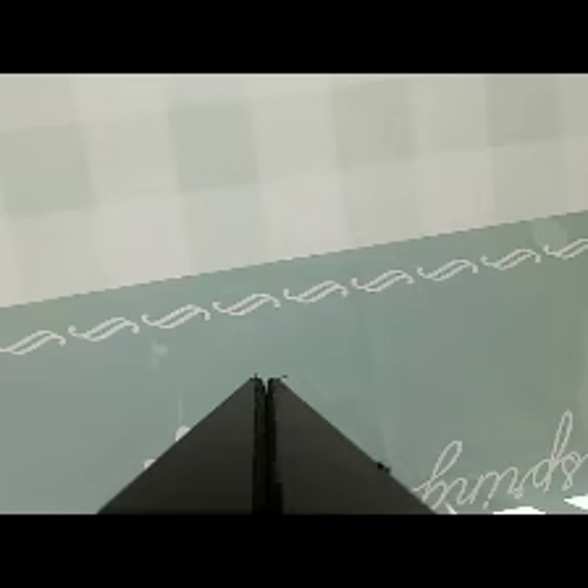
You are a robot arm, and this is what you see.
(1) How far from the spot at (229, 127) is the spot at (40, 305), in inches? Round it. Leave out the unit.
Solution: 5
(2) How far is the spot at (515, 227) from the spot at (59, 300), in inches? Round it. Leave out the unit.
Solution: 9
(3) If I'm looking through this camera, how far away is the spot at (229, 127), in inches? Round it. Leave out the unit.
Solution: 12
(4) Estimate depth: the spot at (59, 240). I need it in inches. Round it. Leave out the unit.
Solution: 11
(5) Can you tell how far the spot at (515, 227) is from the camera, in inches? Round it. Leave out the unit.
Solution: 13
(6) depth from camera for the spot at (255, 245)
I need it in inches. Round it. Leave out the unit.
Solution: 12
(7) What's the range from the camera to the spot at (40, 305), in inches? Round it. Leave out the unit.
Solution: 11
